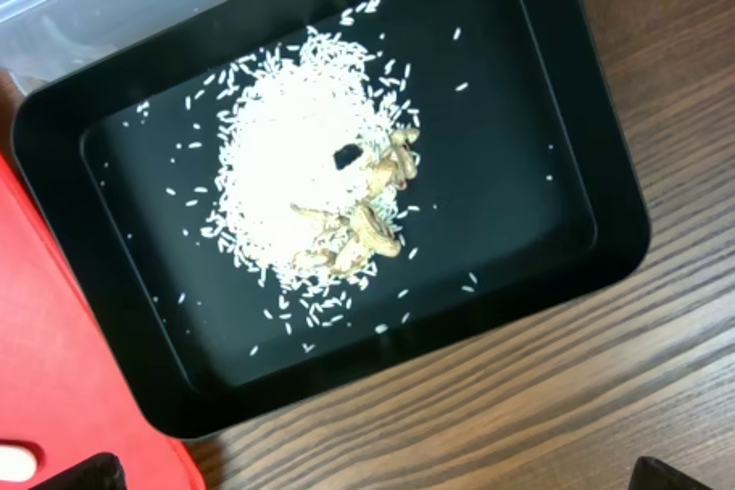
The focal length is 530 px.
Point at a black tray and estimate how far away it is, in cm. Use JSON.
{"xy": [529, 220], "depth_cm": 28.2}
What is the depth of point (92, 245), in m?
0.274
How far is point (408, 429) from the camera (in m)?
0.308
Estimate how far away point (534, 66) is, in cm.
26.9
